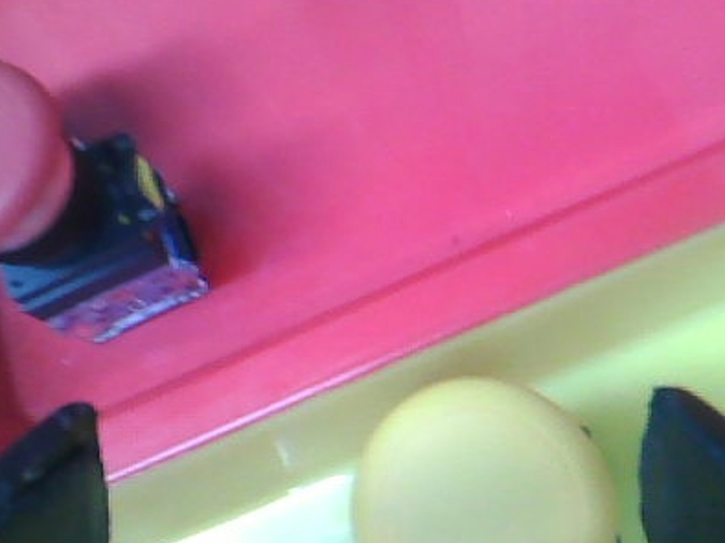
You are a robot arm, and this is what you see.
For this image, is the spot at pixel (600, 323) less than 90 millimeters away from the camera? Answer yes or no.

no

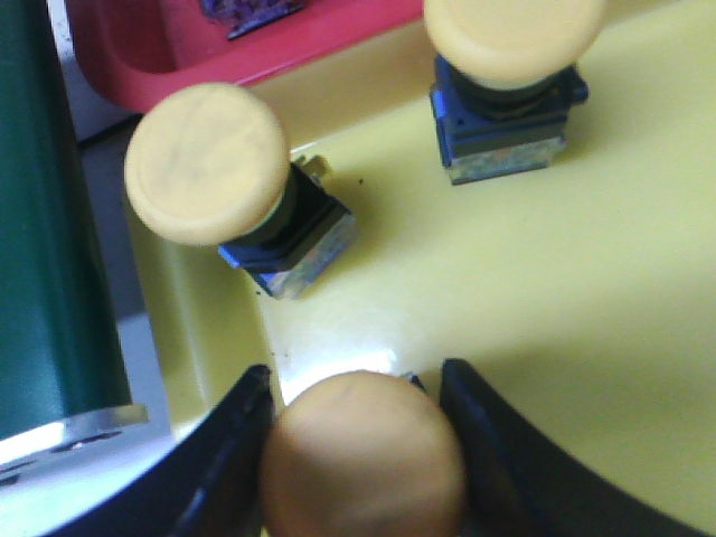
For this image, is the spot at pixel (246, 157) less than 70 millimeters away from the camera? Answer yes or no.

no

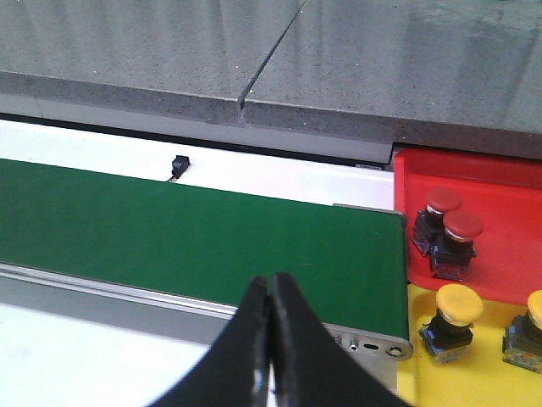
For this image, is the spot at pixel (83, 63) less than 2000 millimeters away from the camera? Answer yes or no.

yes

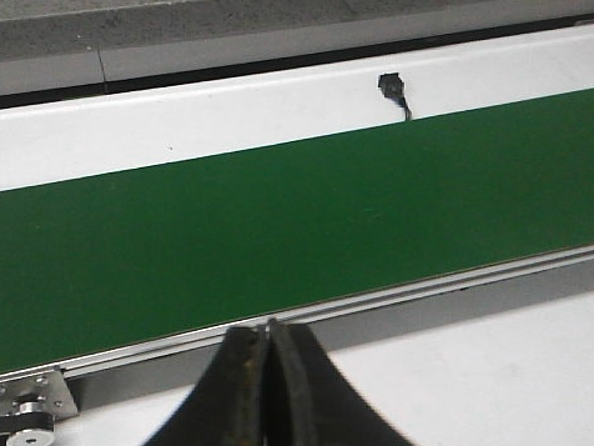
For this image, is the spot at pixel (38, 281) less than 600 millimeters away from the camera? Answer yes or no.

yes

